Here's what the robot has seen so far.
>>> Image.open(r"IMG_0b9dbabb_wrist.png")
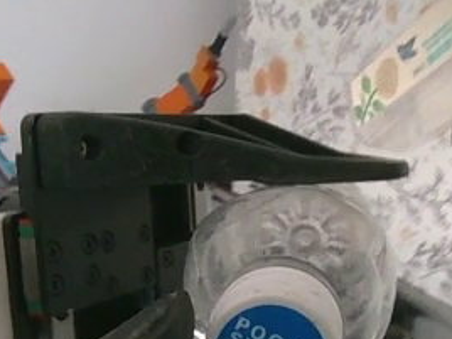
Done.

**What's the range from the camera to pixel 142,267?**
0.24 meters

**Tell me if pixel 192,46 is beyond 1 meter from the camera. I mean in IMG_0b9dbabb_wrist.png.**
Nope

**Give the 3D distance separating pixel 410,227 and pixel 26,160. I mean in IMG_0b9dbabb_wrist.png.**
0.38 meters

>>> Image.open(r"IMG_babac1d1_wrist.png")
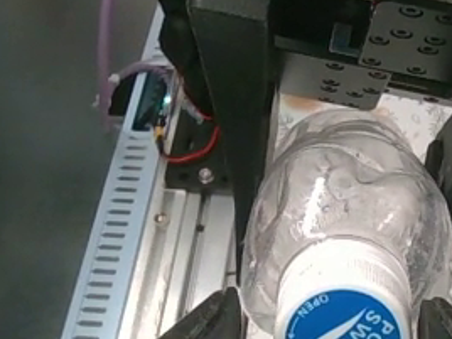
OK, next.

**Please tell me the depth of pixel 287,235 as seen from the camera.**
0.17 meters

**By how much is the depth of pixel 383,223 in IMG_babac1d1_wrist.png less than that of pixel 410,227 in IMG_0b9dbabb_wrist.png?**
0.35 meters

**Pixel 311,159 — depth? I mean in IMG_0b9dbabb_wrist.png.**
0.23 meters

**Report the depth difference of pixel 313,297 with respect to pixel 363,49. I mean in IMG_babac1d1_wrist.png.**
-0.07 meters

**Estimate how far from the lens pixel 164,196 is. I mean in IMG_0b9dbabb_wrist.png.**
0.26 meters

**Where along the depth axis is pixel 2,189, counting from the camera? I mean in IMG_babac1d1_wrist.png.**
0.59 meters

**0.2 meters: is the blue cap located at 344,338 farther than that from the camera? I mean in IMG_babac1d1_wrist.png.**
Nope

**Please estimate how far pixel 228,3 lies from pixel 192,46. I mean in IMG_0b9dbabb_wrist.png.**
0.07 meters

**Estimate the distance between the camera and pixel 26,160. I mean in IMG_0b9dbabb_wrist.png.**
0.20 meters

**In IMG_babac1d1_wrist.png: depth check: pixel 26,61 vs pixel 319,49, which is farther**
Pixel 26,61

